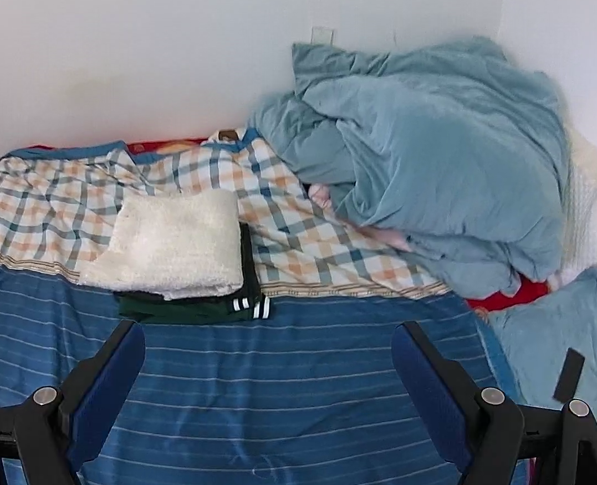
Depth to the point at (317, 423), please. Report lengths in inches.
28.6 inches
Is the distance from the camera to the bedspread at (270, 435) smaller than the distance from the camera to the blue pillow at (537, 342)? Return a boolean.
true
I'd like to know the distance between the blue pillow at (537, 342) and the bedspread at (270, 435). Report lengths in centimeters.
80.5 centimeters
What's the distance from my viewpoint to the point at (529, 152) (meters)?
0.788 meters
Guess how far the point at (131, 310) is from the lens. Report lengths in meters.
0.820 meters
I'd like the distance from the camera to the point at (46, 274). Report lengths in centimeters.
86.1 centimeters
